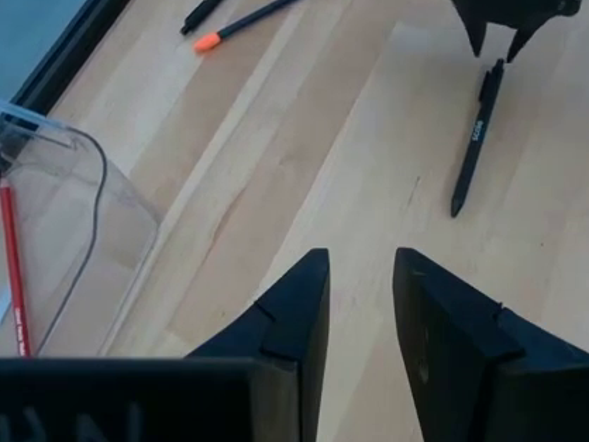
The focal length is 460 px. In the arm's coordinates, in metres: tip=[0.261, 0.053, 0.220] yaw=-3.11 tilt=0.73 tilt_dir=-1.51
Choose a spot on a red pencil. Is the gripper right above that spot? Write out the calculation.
Red pencil: at (7, 201)
Spot straight below the gripper: (344, 344)
Gap right in the image ≈ -0.273 m
Gap up in the image ≈ 0.112 m
Image right, in the arm's axes = (cos(yaw), sin(yaw)) = (cos(-3.11), sin(-3.11)) = (-1.000, -0.032)
Image up, in the arm's axes = (-sin(yaw), cos(yaw)) = (0.032, -1.000)
Move = gap right · image right + gap up · image up = -0.273 · (-1.000, -0.032) + 0.112 · (0.032, -1.000) = (0.277, -0.103) m
Goal = tip + move = (0.261, 0.053) + (0.277, -0.103) = (0.538, -0.050) m
Length of the move = √(0.277² + (-0.103)²) = 0.296 m
Lined up (within 0.02 m)? 0.296 ≥ 0.02, so no
